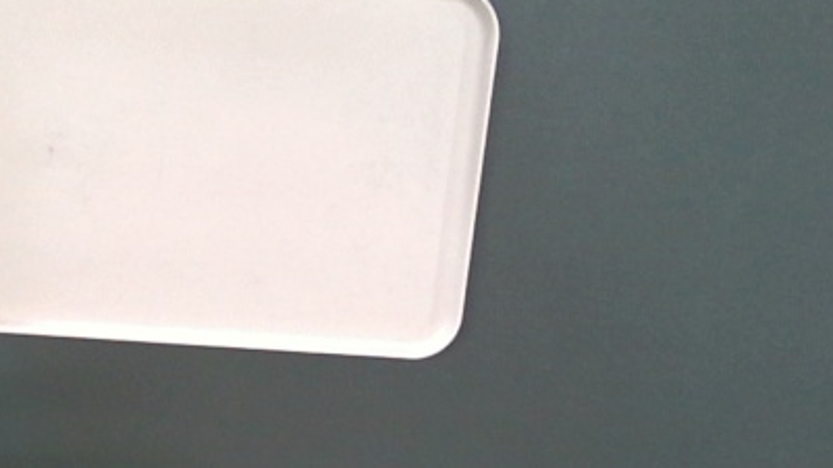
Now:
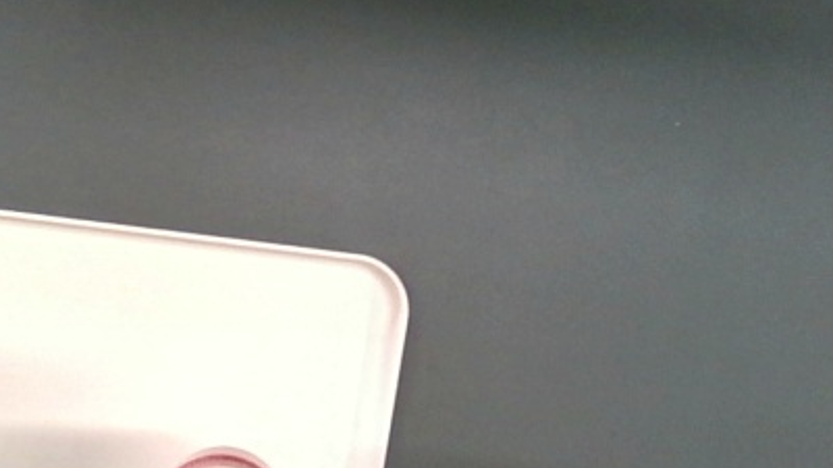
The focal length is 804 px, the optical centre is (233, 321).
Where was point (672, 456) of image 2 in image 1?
[741, 158]
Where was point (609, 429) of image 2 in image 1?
[682, 135]
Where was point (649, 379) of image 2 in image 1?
[719, 87]
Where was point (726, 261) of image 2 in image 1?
out of view
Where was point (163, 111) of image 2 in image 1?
out of view
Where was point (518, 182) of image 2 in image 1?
out of view
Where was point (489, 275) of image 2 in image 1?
out of view
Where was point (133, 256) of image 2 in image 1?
out of view
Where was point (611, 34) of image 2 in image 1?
out of view
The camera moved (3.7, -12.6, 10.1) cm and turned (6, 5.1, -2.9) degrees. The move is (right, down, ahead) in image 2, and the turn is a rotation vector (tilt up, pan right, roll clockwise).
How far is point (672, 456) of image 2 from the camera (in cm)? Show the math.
In image 1: (741, 158)
Lens distortion: small
Corrected for the turn = (741, 158) rotated by (-6, -5.1, 2.9) degrees = (645, 272)
Shift in y = 272 - 456 = -184 px
Pixels from centre = 272 - 321 = -49 px
Depth = (focal length × move down - pixels from centre × move ahead) / shift = (804 × (-12.6) - (-49) × 10.1) / (-184) = (-10130.4 - (-494.9)) / (-184) = -9635.5 / (-184) = 52.4 cm
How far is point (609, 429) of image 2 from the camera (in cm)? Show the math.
In image 1: (682, 135)
Lens distortion: small
Corrected for the turn = (682, 135) rotated by (-6, -5.1, 2.9) degrees = (592, 248)
Shift in y = 248 - 429 = -181 px
Pixels from centre = 248 - 321 = -73 px
Depth = (focal length × move down - pixels from centre × move ahead) / shift = (804 × (-12.6) - (-73) × 10.1) / (-181) = (-10130.4 - (-737.3)) / (-181) = -9393.1 / (-181) = 51.9 cm
